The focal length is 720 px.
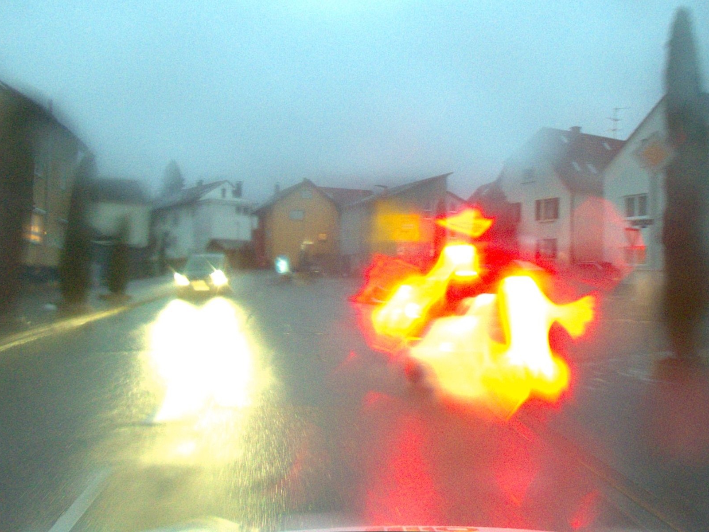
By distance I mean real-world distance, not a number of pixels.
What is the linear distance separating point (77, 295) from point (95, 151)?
3.81 metres

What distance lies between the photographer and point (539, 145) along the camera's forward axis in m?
49.5

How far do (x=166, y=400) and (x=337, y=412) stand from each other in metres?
1.98

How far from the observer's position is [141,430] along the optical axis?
6.69m

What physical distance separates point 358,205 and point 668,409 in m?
25.6

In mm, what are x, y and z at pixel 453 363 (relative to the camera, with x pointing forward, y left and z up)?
(8264, -1153, -1076)

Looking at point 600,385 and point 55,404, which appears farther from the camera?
point 600,385

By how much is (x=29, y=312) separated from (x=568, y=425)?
39.7 ft

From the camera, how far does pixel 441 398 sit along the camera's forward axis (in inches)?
318

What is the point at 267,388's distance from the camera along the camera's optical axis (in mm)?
8750

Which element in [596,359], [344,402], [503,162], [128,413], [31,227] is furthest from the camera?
[503,162]

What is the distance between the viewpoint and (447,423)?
702 cm

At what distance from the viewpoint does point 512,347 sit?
26.7 ft

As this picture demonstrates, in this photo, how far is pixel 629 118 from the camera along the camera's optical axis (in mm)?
9087

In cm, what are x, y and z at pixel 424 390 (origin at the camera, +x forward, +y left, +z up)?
(827, -81, -137)

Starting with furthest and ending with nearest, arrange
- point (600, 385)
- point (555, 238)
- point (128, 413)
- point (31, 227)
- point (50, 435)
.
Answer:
point (555, 238) > point (31, 227) > point (600, 385) > point (128, 413) > point (50, 435)

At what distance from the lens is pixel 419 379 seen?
27.2ft

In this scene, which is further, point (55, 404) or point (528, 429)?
point (55, 404)

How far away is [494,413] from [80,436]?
4027 millimetres

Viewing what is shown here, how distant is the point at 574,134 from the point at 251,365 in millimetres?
5377

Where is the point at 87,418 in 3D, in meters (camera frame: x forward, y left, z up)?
(7.25, 2.65, -1.44)

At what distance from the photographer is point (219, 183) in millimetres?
79522

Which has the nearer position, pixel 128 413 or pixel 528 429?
pixel 528 429
